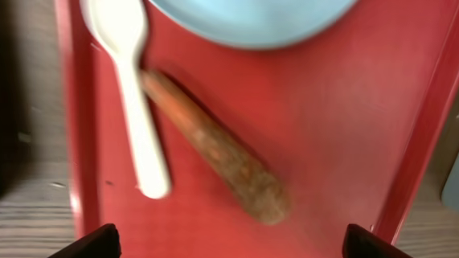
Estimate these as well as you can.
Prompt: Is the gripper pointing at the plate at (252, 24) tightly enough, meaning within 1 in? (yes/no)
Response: No.

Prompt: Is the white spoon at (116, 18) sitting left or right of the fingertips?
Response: Left.

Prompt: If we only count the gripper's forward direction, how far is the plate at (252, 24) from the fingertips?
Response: About 4.9 in.

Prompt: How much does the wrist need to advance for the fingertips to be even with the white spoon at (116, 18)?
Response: About 4.1 in.

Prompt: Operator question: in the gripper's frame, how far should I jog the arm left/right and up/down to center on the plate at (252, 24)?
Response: 0.5 in right, 2.7 in up.

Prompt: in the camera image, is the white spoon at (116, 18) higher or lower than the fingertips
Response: Higher.

